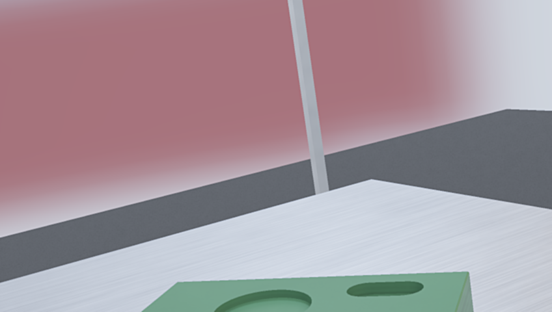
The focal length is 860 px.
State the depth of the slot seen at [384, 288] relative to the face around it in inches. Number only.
0.2
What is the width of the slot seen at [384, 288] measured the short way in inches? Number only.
0.6
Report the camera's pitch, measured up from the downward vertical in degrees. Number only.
80
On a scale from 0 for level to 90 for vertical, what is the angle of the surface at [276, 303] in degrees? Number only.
0
